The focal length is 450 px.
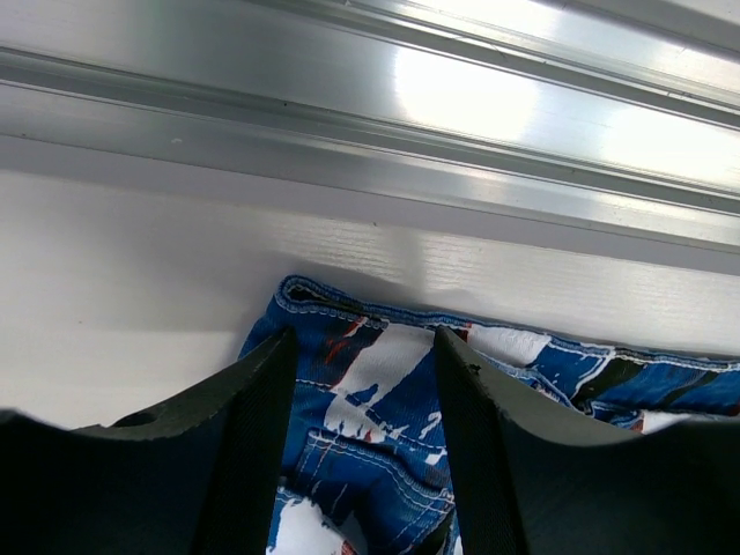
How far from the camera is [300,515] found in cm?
19.1

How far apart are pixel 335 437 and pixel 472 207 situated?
100 mm

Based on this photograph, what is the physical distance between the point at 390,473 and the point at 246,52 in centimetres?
16.0

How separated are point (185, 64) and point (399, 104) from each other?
0.193ft

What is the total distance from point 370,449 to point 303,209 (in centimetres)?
9.9

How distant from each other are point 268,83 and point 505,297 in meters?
0.109

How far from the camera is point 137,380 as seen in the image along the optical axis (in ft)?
0.560

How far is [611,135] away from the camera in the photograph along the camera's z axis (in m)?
0.147

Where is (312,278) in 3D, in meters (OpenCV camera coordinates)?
(-0.019, 0.000, 0.150)

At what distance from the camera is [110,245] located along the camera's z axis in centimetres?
13.3

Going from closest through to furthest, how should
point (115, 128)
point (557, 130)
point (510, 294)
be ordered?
1. point (115, 128)
2. point (557, 130)
3. point (510, 294)

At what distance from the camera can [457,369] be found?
10.6cm

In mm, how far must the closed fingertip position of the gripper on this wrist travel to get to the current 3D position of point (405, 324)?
15

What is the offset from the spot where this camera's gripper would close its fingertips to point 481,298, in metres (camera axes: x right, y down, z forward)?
(0.043, -0.010, 0.018)

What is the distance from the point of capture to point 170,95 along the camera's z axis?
0.397ft

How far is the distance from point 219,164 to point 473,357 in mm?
89

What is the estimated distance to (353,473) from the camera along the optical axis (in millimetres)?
185

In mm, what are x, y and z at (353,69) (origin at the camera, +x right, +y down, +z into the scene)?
(-5, -57, 124)

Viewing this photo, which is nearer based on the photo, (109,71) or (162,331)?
(109,71)

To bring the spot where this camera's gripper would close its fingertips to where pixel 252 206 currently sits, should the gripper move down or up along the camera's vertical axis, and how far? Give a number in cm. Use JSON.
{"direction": "up", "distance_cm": 3.9}

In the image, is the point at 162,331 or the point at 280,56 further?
the point at 162,331

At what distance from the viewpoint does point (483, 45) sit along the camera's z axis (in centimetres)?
12.6

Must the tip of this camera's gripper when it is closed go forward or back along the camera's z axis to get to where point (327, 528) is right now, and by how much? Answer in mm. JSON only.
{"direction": "forward", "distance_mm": 46}

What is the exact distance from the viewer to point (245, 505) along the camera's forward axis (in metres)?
0.086

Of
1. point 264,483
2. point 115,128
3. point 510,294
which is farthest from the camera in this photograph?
point 510,294

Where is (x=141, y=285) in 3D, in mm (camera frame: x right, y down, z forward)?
(-73, 3, 144)

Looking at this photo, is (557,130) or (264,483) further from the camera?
(557,130)
